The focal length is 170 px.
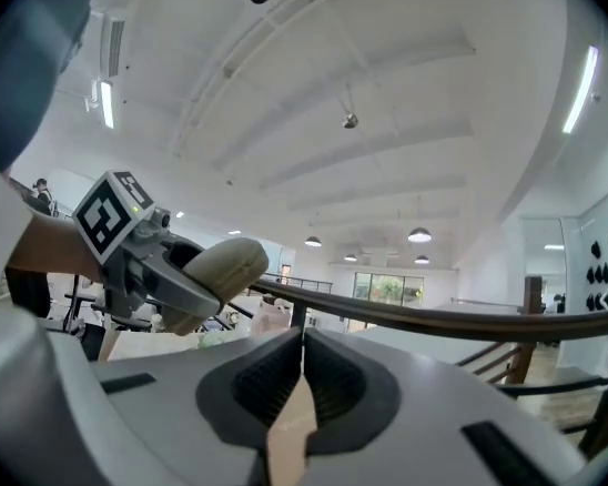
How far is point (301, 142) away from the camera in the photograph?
3.284 m

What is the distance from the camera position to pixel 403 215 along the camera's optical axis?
16.111 feet

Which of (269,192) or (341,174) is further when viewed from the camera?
(269,192)

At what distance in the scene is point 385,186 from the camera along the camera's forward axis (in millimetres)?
4120

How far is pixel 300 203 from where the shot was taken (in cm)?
588.1

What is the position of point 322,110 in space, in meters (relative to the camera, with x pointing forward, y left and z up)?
(2.428, -0.306, 2.287)

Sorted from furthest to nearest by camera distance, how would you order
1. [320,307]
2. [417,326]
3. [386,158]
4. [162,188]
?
[162,188], [386,158], [320,307], [417,326]

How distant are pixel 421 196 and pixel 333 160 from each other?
2.593m

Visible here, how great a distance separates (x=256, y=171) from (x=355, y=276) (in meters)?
5.700

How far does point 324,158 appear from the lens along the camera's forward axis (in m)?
3.652

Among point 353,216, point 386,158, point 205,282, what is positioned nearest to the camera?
point 205,282

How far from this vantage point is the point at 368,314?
552mm

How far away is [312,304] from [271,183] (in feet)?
16.121

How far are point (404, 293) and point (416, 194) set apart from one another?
4.172 metres

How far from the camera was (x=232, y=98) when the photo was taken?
87.82 inches

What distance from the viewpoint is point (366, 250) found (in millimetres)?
6878

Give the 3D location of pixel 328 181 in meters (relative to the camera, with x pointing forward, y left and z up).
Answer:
(4.452, -0.690, 1.715)

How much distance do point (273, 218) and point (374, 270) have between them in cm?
468.2

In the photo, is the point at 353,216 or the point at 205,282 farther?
the point at 353,216

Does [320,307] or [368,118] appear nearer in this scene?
[320,307]

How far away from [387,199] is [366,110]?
8.959 ft

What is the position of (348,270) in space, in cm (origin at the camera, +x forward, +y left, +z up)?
(712.2, -197.5, -119.7)

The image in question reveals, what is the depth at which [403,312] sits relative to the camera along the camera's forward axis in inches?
19.03
